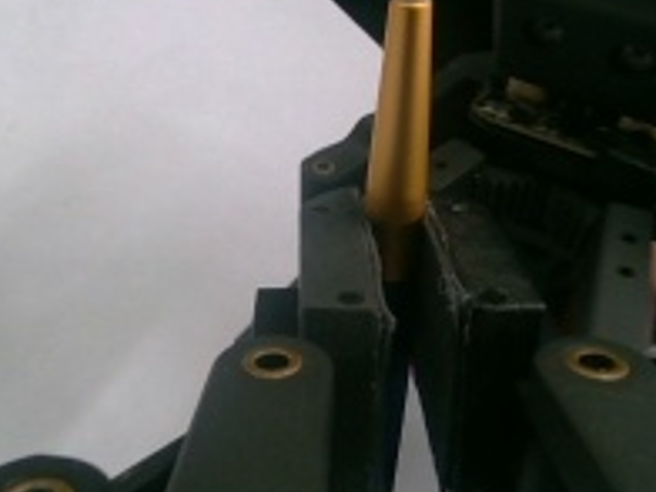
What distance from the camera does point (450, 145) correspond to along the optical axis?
17.4cm

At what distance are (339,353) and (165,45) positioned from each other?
28.4 centimetres

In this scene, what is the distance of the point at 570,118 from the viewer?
0.545ft

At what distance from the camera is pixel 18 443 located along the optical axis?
18.6 cm

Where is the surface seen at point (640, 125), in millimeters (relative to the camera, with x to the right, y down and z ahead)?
(69, -27, 161)

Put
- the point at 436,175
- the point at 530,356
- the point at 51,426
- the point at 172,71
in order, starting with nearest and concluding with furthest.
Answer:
the point at 530,356 < the point at 436,175 < the point at 51,426 < the point at 172,71

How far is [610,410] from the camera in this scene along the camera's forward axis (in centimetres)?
6.7

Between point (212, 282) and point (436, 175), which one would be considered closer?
point (436, 175)

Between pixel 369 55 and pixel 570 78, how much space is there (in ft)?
1.096

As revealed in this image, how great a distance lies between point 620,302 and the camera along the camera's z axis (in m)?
0.133

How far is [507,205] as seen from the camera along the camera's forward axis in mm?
171

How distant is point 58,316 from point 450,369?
164mm

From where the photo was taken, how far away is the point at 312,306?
0.081m

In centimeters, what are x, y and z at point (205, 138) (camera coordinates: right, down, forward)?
(-5.3, -4.6, 31.4)

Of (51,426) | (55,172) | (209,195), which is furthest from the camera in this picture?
(209,195)

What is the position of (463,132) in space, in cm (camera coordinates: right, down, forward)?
(3.3, -2.8, 17.7)

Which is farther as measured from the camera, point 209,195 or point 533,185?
point 209,195

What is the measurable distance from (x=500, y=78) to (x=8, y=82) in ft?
0.577

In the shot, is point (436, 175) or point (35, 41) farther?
point (35, 41)

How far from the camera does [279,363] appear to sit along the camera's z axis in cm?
7.6

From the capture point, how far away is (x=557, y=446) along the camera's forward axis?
0.068 meters

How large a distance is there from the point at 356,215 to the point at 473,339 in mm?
29

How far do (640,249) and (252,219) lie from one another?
0.187 m
